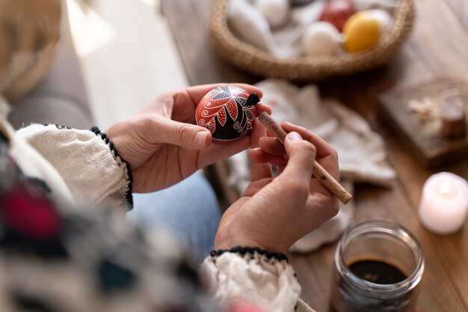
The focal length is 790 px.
Query: Distance between the yellow egg at pixel 361,32 and the decorated easter egg at pixel 227,113 please
(Unit: millimetres) A rough figure will do. Don't use digits.
Result: Two hundred ninety-nine millimetres
Query: Distance between the surface at 197,13 and the beige cloth at pixel 337,135 please
(Unit: millimetres) A rough figure will do. Don't use digits.
Result: Two hundred seventy-six millimetres
Query: Distance between the surface at 243,93 and the surface at 246,222 please
(Unit: millimetres) A rough figure will do. Don't use digits.
Result: One hundred forty-eight millimetres
Query: How far is the decorated easter egg at pixel 227,113 from me, looking through this camera in millimetres? A rough figure will do. Don't use digits.
Result: Six hundred ninety-eight millimetres
Query: Relative to the camera, is the beige cloth at pixel 337,135 farther off than the surface at 243,93? Yes or no?
Result: Yes
Query: How far off is the yellow egg at pixel 361,32 from whoever took this picture in millimetres? A rough figure will do. Don't use digits.
Result: Nine hundred thirty millimetres
Query: camera to the surface at 246,222 distance pls
(Unit: millimetres) A rough figure will do. Don't use digits.
Result: Six hundred seventeen millimetres
Query: From this vantage point, how far off is the surface at 197,13 in millimetres? A rough figure will do. Don't use digits.
Result: One thousand forty-five millimetres
